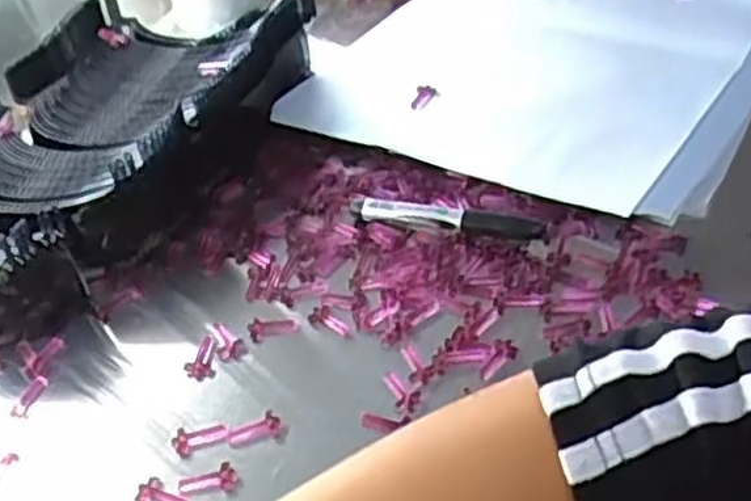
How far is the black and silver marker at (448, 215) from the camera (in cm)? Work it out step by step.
Edge pixels: (350, 206), (546, 231)
Physical size across the line of sight ≈ 13.1 cm
Size in pixels = √((546 − 350)² + (231 − 206)²) = 198 px
Focal length ≈ 880 px
Distance from the camera = focal length × physical size ÷ size in pixels = 880 × 13.1 ÷ 198 = 58.2 cm
